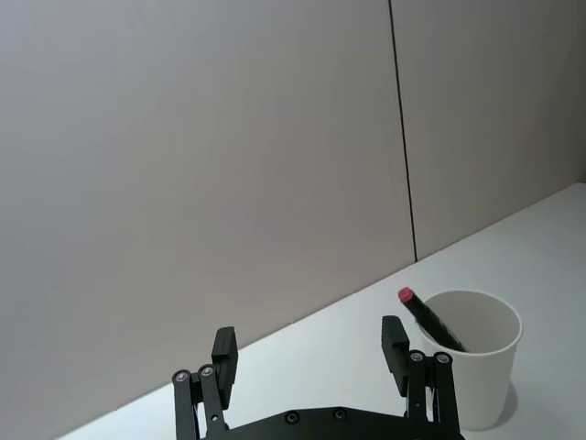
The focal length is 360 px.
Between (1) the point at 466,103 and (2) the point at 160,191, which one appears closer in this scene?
(2) the point at 160,191

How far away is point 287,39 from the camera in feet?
1.393

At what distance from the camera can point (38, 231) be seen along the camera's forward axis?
1.209 ft

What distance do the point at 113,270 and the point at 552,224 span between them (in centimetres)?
71.2

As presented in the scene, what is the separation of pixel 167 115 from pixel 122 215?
122mm

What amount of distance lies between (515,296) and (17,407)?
2.084ft

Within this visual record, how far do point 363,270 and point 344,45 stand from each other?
0.333 metres

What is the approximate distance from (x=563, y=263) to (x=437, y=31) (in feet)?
1.293

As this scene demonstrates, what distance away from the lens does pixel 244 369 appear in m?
0.472

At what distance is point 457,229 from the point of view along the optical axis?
647mm

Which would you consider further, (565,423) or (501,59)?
(501,59)

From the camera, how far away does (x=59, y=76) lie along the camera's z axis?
1.118 ft

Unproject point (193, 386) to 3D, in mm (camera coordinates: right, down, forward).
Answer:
(-43, 73, 152)

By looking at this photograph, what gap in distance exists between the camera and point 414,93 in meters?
0.524

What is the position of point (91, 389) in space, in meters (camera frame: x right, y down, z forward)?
(-0.249, 0.214, 0.437)

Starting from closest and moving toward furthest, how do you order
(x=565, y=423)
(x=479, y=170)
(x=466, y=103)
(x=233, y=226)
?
1. (x=565, y=423)
2. (x=233, y=226)
3. (x=466, y=103)
4. (x=479, y=170)

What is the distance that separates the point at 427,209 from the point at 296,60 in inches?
12.89

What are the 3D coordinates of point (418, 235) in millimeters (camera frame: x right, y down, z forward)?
(210, 35, 611)

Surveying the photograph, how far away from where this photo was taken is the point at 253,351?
50.1 cm

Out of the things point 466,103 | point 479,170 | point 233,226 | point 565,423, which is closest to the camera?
point 565,423

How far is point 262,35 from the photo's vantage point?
16.19 inches

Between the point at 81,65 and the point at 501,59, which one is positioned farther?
the point at 501,59

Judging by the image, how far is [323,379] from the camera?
43.5cm
